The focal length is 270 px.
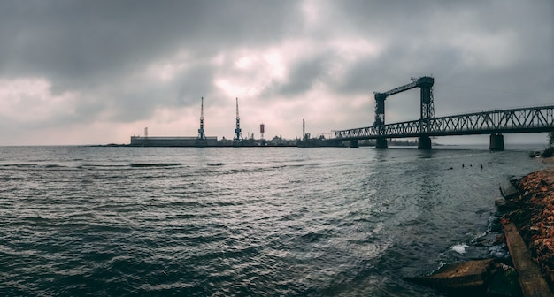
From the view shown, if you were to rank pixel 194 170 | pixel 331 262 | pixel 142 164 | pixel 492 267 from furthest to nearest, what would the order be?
pixel 142 164, pixel 194 170, pixel 331 262, pixel 492 267

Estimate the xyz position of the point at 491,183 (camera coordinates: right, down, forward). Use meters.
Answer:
(25.46, 4.15, 32.00)

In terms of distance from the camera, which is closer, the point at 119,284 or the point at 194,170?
the point at 119,284

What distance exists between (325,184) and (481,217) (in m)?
18.1

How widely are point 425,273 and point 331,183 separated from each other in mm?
24874

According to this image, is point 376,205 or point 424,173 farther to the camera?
point 424,173

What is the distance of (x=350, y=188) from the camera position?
1200 inches

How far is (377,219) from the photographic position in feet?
58.2

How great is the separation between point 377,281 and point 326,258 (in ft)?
8.13

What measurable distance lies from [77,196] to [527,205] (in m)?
34.3

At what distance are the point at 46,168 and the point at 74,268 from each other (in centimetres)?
5681

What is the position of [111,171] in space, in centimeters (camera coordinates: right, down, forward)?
(-2994, 409, 4894)

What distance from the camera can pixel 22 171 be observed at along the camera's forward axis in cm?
4856

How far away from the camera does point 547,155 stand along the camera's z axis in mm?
63281

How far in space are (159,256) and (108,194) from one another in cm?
1874

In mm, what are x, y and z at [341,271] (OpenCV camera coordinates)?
(2468, 4748, 10375)

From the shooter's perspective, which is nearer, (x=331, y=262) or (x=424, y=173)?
(x=331, y=262)

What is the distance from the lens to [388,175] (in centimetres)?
4244

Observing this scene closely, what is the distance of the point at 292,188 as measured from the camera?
31.0 m

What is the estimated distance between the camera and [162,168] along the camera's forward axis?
180ft

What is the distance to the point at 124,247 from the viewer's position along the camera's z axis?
12680mm

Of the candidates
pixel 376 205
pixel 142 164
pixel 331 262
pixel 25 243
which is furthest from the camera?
pixel 142 164

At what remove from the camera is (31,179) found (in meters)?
36.3
